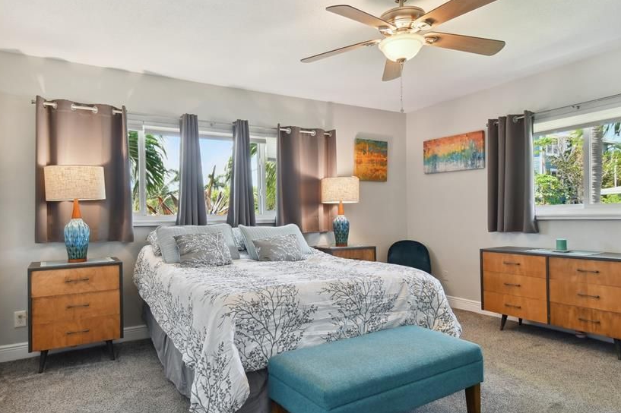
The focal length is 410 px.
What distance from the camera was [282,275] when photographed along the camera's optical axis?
255 centimetres

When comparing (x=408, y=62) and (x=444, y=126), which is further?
(x=444, y=126)

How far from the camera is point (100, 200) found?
325 cm

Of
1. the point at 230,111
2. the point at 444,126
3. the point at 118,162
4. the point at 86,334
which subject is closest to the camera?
the point at 86,334

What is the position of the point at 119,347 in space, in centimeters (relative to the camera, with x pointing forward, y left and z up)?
(342, 161, -119)

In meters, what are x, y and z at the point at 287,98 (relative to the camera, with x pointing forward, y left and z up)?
(4.58, 0.26, 1.19)

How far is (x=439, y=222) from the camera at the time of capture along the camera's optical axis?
16.4 feet

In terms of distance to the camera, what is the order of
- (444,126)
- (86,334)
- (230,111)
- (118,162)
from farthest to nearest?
(444,126) > (230,111) > (118,162) > (86,334)

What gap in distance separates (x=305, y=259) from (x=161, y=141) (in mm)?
1818

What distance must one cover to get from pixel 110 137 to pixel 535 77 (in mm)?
3958

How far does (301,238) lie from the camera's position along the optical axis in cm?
384

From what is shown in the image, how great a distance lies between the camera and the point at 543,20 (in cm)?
294

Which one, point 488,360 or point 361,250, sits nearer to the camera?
point 488,360

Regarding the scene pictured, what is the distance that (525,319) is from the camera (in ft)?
12.8

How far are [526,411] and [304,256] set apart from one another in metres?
1.91

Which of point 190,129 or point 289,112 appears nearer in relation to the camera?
point 190,129

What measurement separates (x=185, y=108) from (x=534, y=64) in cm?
324

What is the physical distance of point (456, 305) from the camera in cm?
478

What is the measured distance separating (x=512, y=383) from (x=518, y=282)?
1253 mm

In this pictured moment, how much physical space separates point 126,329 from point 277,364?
229 centimetres

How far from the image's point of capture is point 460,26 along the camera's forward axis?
9.87 ft

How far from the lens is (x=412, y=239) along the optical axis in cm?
537

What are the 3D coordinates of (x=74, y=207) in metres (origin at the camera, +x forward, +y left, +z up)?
(3.18, 1.86, -0.01)
